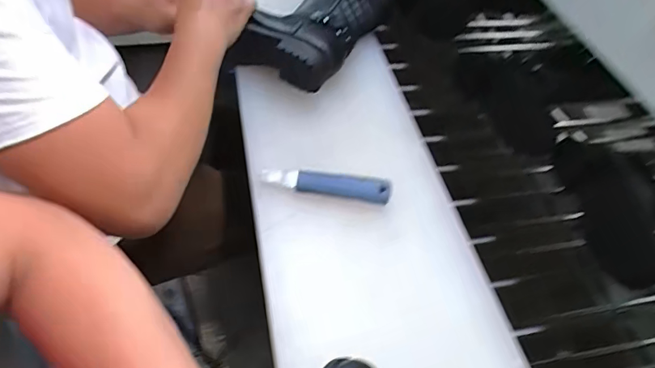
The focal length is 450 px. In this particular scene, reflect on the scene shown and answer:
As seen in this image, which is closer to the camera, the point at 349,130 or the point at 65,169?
the point at 65,169

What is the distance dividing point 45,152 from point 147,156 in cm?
7.8

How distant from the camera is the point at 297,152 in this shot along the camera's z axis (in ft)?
2.360

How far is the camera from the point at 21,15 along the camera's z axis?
1.117ft

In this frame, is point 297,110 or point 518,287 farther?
point 297,110

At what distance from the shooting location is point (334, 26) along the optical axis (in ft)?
2.250

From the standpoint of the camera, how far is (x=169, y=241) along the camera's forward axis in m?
0.622

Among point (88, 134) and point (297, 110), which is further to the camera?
point (297, 110)

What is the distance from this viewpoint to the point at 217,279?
1.332m

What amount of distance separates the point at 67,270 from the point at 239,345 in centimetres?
86.4

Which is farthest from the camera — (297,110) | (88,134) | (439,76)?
(439,76)

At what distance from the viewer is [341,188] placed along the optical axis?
0.540 m

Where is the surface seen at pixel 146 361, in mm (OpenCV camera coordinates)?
(-126, 124, 312)

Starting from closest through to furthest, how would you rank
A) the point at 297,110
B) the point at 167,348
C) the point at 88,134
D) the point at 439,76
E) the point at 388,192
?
the point at 167,348, the point at 88,134, the point at 388,192, the point at 297,110, the point at 439,76

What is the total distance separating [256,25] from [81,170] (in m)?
0.359

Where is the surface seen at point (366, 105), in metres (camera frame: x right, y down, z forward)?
(0.060, -0.121, 0.687)

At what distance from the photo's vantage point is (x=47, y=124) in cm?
35.0

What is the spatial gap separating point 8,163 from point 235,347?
0.847m

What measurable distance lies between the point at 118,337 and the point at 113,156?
147mm

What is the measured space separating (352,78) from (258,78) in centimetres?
14.0

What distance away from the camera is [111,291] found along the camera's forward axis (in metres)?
0.320

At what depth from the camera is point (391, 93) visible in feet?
2.328

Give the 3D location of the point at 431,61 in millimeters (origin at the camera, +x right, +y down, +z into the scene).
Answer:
(206, -243, 884)
